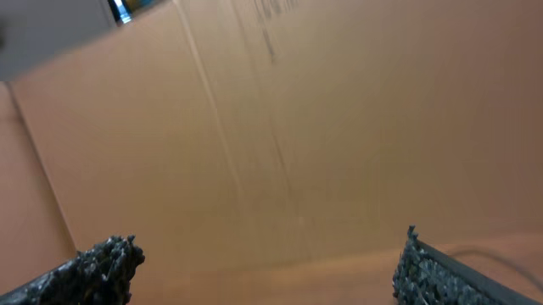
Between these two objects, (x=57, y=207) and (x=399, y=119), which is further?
(x=57, y=207)

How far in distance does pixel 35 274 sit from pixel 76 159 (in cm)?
40.6

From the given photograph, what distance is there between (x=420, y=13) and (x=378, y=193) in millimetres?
393

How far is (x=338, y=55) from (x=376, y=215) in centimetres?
38.6

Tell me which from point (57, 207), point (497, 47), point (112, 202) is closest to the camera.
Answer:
point (497, 47)

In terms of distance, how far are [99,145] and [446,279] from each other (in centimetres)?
97.2

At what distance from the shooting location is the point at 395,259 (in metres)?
0.600

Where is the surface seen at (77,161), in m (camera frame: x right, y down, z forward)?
(-0.624, 0.032, 0.891)

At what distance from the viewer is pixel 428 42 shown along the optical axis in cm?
55.9

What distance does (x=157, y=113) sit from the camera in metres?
0.777

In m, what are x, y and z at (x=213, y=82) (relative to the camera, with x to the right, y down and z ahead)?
(-0.144, -0.179, 0.716)

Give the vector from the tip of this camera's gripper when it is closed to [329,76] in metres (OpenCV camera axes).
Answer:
(0.140, -0.207, 0.537)

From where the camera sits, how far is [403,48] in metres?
0.576

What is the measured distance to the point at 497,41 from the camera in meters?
0.526

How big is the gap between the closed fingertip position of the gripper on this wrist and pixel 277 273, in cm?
65.7

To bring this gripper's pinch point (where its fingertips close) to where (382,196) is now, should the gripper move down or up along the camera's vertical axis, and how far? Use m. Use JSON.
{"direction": "down", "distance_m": 0.072}

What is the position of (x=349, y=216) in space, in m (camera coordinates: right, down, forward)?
(0.199, 0.160, 0.674)

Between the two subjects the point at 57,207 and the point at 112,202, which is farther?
the point at 57,207

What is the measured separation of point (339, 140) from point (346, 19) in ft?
0.877

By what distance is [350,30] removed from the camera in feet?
1.981

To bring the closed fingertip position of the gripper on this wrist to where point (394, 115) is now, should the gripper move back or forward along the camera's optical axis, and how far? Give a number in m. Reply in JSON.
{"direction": "forward", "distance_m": 0.508}

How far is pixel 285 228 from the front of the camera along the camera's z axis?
0.727 metres

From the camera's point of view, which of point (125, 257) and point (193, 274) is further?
point (193, 274)

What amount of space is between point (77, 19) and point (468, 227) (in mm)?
3584

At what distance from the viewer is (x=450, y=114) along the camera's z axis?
0.572 meters

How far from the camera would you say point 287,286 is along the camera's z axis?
62.8 cm

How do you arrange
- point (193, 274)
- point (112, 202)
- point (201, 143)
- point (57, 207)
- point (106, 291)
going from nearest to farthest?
point (106, 291)
point (201, 143)
point (193, 274)
point (112, 202)
point (57, 207)
